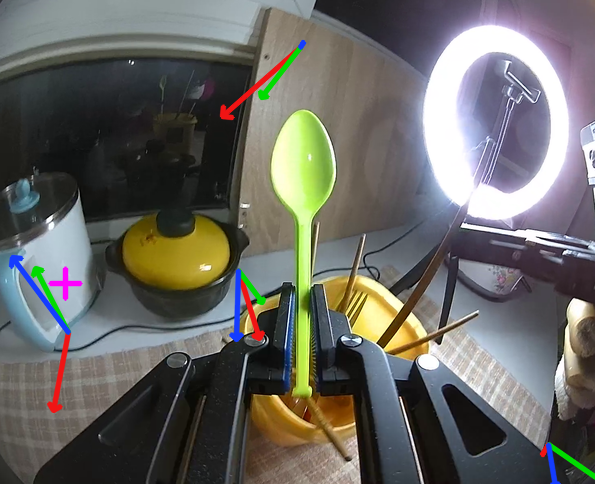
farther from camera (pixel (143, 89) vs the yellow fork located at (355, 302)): Pixel (143, 89)
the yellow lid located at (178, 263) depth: 0.256 metres
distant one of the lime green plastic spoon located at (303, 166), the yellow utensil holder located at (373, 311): The yellow utensil holder
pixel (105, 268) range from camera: 0.315 metres
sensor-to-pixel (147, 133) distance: 0.334 metres
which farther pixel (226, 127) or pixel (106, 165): Pixel (226, 127)
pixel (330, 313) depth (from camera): 0.100 metres
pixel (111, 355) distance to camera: 0.215 metres
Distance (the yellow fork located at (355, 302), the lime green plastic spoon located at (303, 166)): 0.150 metres
